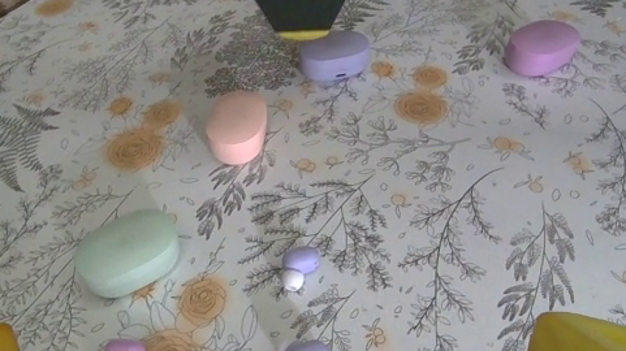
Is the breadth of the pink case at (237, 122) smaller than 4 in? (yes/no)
Yes.
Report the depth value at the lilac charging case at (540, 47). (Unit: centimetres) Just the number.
39.3
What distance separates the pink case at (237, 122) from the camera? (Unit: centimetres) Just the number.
35.5
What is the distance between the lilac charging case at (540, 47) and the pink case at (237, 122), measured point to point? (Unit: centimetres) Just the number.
24.6
